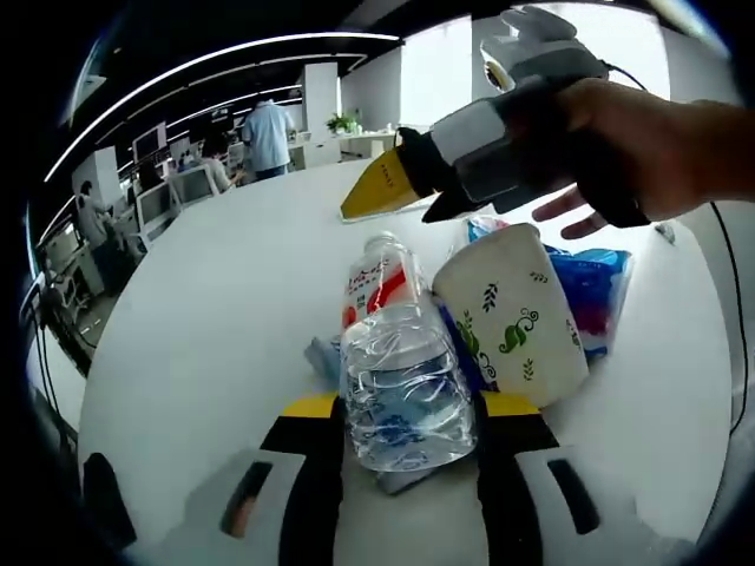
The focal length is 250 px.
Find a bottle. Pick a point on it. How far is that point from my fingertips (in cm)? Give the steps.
Where the fingertips would meet: pixel (395, 386), depth ≈ 12.4 cm
Bottle: pixel (409, 415), depth ≈ 9.7 cm
Ahead = object depth − fingertip depth = 9.7 − 12.4 = -2.7 cm
Right of the fingertips ≈ 0.7 cm
Down from the fingertips ≈ 0.3 cm
Straight-line distance = √(ahead² + right² + down²) = √((-2.7)² + 0.7² + 0.3²) = 2.8 cm
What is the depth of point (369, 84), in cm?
390.7
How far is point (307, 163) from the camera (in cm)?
255.2
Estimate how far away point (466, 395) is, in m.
0.10
